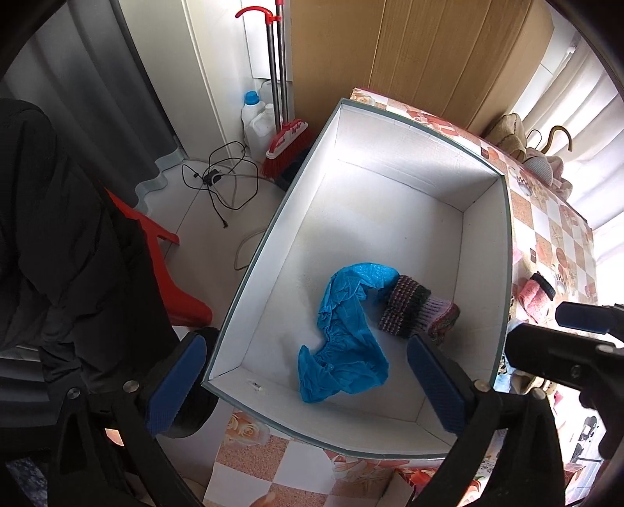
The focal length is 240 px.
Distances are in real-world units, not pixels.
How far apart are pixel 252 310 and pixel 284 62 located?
664mm

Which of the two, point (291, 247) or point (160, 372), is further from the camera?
point (291, 247)

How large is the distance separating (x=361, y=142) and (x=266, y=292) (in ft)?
0.660

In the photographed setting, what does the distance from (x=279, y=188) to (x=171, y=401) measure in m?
0.921

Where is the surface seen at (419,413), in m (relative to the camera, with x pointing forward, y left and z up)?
(0.201, -0.121, -0.158)

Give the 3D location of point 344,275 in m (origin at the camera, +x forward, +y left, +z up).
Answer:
(0.207, -0.033, -0.008)

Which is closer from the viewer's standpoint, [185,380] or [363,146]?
[185,380]

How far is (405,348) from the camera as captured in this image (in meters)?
0.222

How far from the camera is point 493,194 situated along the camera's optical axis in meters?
0.202

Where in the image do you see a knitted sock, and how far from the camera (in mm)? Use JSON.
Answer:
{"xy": [417, 308], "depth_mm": 191}

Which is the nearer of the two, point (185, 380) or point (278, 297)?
point (185, 380)

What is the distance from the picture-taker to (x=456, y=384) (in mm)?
65

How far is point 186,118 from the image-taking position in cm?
71.6

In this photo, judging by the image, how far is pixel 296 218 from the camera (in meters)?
0.229

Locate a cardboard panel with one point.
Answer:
(429, 51)

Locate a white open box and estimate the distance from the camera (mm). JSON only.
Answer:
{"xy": [502, 250], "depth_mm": 170}

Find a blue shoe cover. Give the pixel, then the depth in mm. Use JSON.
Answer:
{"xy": [343, 343], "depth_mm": 214}

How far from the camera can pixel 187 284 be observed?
807 mm

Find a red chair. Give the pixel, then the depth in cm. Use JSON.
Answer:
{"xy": [179, 305], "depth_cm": 59.0}

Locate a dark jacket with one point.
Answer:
(58, 253)

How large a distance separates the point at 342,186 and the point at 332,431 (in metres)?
0.258

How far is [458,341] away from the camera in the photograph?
0.649ft

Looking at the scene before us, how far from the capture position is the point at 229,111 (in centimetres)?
74.8
